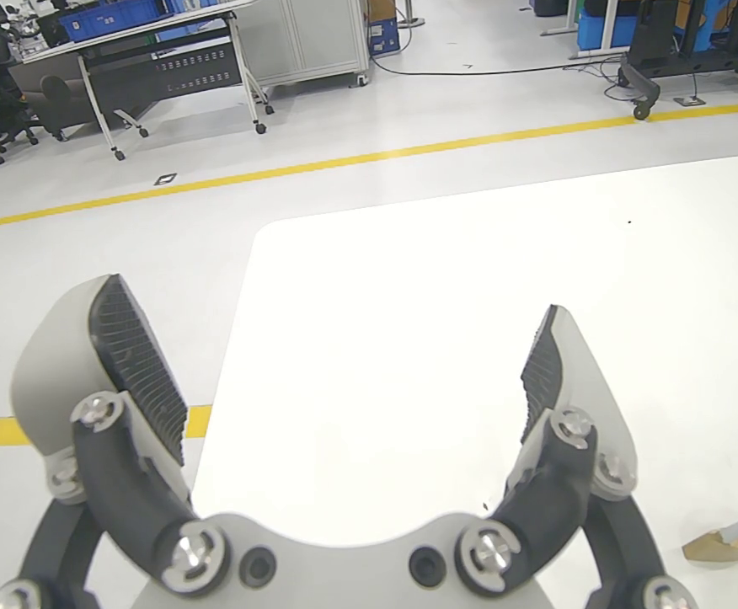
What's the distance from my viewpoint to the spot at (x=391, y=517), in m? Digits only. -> 0.26
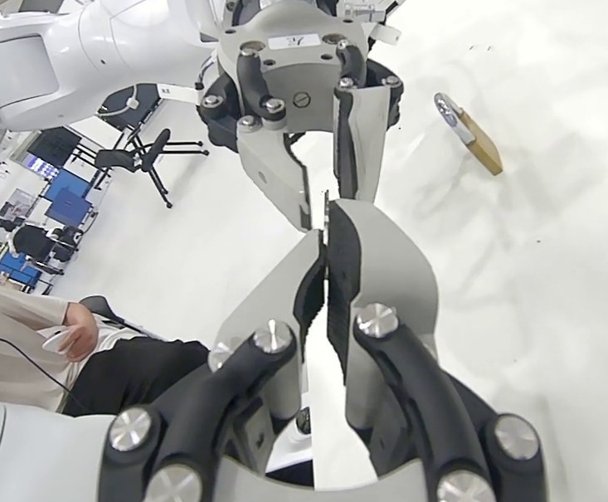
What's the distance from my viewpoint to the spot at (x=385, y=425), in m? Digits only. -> 0.08
